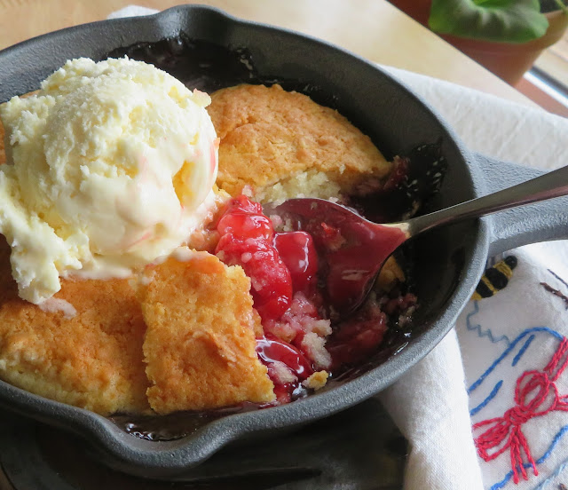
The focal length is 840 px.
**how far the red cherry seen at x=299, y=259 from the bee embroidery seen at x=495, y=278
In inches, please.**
Approximately 2.9 in

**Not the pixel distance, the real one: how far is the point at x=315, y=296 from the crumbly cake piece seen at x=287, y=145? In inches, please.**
Approximately 2.1 in

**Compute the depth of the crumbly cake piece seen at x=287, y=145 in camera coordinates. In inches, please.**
Approximately 11.0 in

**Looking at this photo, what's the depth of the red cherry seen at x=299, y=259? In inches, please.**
Approximately 10.1 in

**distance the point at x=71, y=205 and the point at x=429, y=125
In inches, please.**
Approximately 4.6 in

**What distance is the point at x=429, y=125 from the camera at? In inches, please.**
Approximately 10.7 in

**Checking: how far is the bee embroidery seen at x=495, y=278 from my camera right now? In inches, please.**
Approximately 11.3 in

